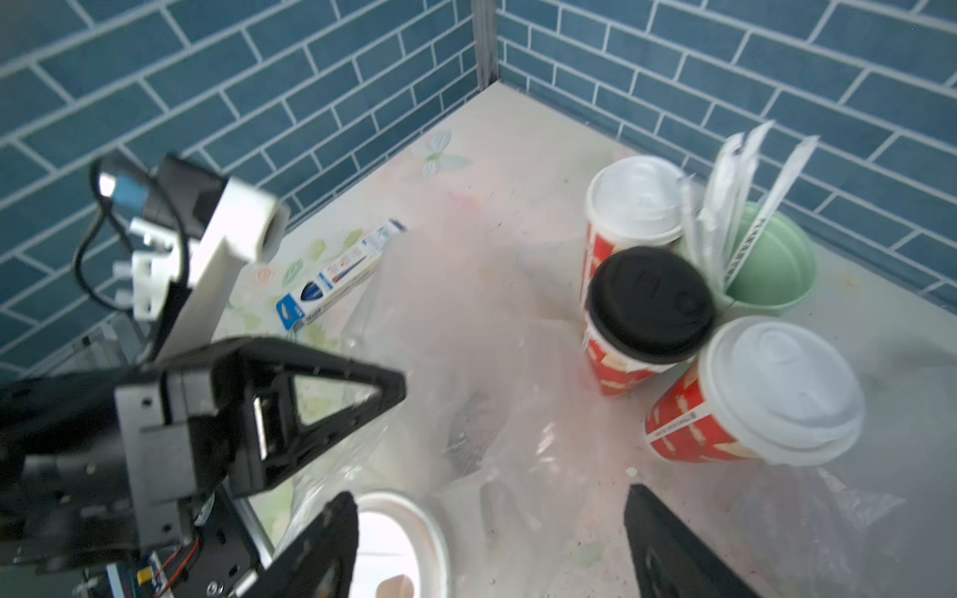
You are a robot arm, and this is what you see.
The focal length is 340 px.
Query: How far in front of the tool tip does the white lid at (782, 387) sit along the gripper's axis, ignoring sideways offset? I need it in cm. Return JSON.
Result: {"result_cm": 11.0}
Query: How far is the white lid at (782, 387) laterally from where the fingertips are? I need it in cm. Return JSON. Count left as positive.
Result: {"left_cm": -19.0}
